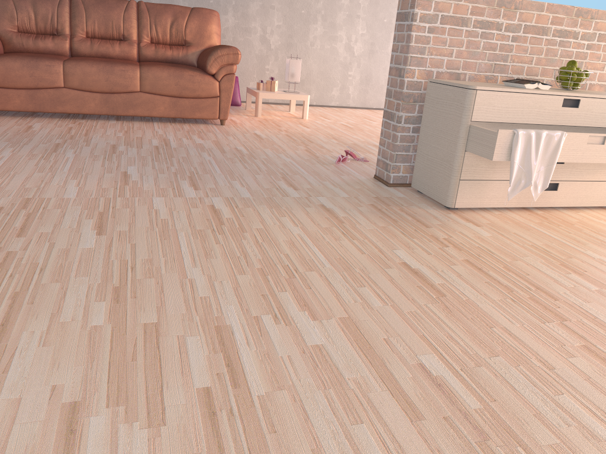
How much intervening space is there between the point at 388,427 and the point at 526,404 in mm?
353

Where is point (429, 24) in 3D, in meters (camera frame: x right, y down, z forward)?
(0.66, -1.06, 2.74)

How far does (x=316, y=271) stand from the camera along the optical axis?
180 centimetres

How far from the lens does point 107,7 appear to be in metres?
4.62

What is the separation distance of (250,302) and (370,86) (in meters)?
5.54

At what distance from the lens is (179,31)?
480 centimetres

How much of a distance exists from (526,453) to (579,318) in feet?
2.41

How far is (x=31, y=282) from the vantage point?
60.8 inches

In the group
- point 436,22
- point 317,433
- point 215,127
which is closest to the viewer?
point 317,433

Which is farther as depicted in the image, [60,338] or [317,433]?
[60,338]

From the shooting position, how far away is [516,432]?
3.63ft

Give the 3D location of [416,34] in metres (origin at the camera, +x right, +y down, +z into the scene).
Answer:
(0.59, -1.01, 2.74)

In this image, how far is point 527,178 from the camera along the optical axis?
94.8 inches

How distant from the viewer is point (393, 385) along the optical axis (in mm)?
1223

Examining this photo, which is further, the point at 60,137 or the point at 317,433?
the point at 60,137

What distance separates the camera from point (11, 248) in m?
1.76

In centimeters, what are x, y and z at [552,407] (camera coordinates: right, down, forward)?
(57, 41, 120)

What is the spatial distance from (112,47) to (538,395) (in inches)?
176

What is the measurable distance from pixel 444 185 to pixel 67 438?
6.95 feet

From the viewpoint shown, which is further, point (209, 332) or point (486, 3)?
point (486, 3)

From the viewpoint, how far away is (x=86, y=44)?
4527mm

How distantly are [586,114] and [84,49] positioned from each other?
392 cm

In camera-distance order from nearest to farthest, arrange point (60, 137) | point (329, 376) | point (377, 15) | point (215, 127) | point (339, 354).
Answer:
1. point (329, 376)
2. point (339, 354)
3. point (60, 137)
4. point (215, 127)
5. point (377, 15)
